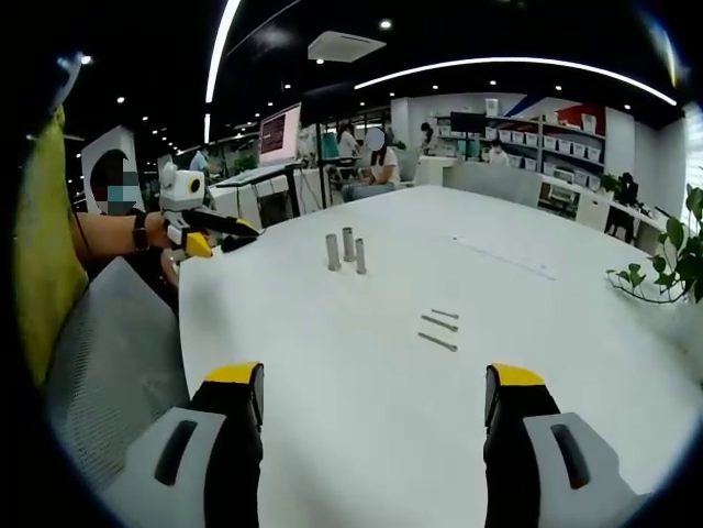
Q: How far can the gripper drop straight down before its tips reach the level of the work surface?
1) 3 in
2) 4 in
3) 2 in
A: 2
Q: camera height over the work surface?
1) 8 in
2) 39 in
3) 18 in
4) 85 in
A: 1
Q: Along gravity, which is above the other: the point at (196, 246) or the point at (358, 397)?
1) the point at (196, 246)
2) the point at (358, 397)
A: 1
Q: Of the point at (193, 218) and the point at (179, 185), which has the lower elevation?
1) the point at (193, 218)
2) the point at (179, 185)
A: 1
